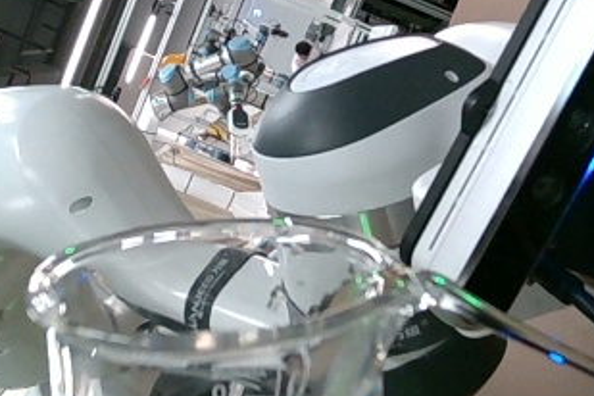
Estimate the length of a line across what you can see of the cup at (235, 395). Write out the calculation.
Physical span ≈ 4.8 cm
Opposite edges: (52, 395), (381, 395)
Apparent span = 381 − 52 = 329 px
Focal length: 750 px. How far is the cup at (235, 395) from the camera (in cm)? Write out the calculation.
Distance = focal length × physical span / apparent span = 750 × 4.8 / 329 = 10.9 cm
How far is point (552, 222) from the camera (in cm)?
20.3
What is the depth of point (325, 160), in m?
0.28
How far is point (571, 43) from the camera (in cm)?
19.4
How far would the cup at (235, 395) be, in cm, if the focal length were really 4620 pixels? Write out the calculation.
Distance = focal length × physical span / apparent span = 4620 × 4.8 / 329 = 67.4 cm
